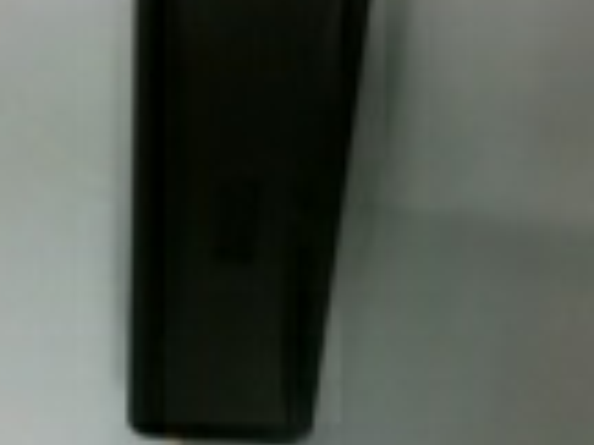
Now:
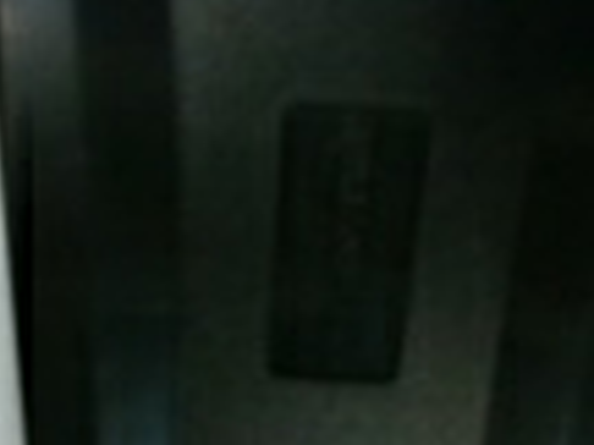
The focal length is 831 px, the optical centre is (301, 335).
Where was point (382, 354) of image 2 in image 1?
[250, 244]
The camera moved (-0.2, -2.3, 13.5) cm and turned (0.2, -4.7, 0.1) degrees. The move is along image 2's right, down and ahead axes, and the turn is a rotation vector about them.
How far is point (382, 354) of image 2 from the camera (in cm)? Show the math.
In image 1: (250, 244)
Lens distortion: small
Corrected for the turn = (250, 244) rotated by (-0.2, 4.7, -0.1) degrees = (318, 247)
Parallax in y = 247 - 354 = -107 px
Pixels from centre = 247 - 335 = -88 px
Depth = (focal length · move down - pixels from centre · move ahead) / parallax = (831 · (-2.3) - (-88) · 13.5) / (-107) = (-1911.3 - (-1188)) / (-107) = -723.3 / (-107) = 6.8 cm
